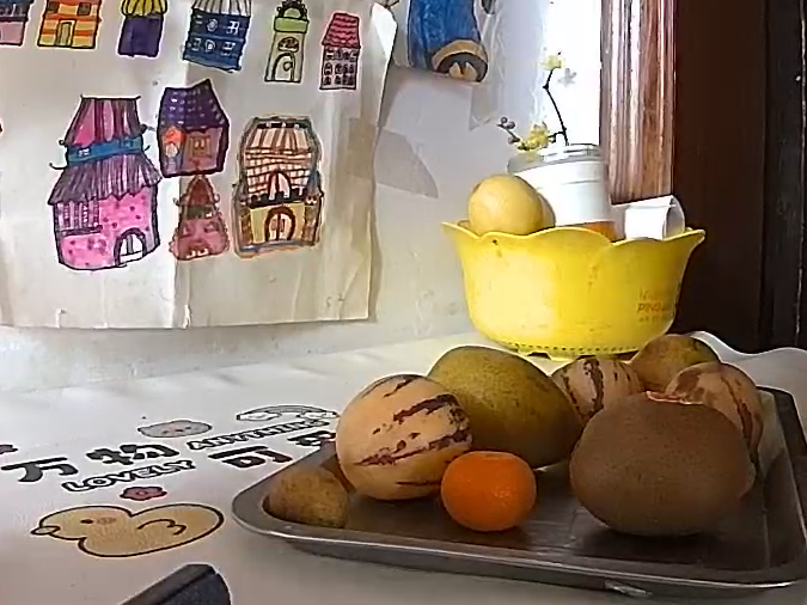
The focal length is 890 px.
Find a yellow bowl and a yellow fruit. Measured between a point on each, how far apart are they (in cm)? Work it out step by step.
Yellow bowl: pixel (564, 292), depth ≈ 66.8 cm
Yellow fruit: pixel (404, 427), depth ≈ 32.3 cm
Difference across the image ≈ 10.8 cm
Depth difference = 66.8 - 32.3 = 34.5 cm
Straight-line distance = sqrt(difference across the image^2 + depth difference^2) = sqrt(10.8^2 + 34.5^2) = 36.2 cm
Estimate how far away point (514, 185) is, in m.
0.654
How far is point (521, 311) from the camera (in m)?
0.683
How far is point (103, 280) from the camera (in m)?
0.512
